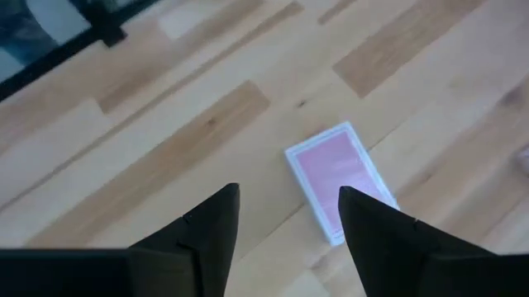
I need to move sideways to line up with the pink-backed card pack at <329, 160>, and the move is 5 cm right.
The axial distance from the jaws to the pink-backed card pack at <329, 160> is 14 cm.
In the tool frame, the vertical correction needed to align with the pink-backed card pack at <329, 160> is 5 cm down.
